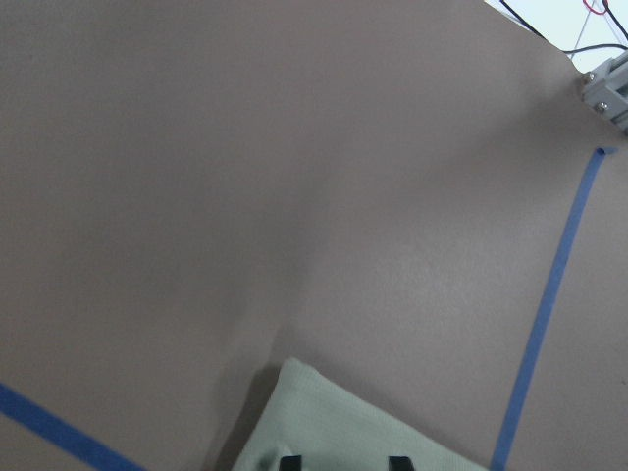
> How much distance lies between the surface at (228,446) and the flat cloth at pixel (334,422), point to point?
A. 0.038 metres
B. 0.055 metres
B
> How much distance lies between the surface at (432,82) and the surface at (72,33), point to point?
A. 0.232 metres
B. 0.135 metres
A
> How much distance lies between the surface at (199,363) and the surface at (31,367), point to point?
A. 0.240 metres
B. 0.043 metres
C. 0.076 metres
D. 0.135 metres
C
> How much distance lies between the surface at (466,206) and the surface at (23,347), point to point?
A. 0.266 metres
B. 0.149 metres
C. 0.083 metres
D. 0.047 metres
A
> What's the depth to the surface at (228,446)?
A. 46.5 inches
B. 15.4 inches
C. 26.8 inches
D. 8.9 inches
D
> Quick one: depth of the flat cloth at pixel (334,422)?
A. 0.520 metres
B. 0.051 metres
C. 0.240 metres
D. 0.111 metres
C
